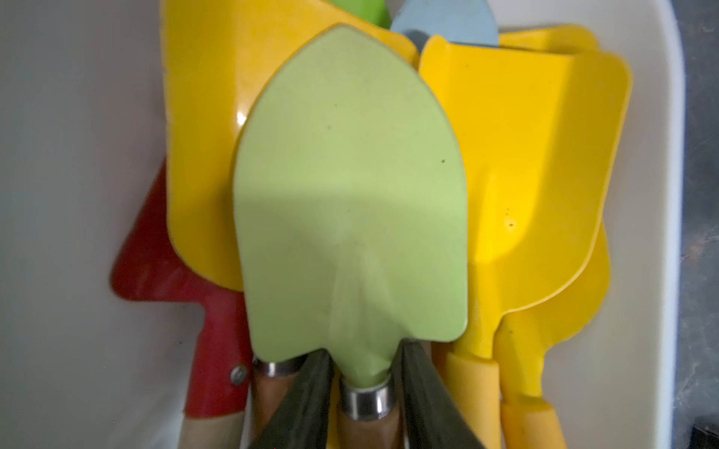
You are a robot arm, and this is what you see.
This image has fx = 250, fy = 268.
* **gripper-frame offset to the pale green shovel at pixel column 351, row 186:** Left by 0.4 cm / up by 6.1 cm / forward by 1.0 cm
